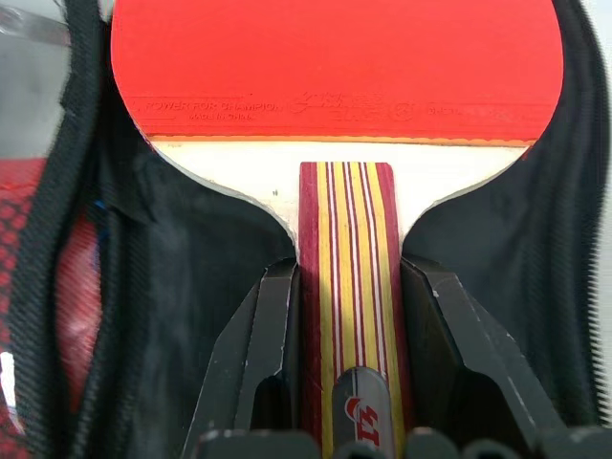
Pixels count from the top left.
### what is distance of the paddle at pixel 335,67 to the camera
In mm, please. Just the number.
114

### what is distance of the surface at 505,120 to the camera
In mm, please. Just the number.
113

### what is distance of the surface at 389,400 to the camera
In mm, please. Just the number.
74

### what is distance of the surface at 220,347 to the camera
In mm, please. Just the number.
64

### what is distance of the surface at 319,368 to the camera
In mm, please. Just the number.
77

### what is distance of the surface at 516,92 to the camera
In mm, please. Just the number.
116

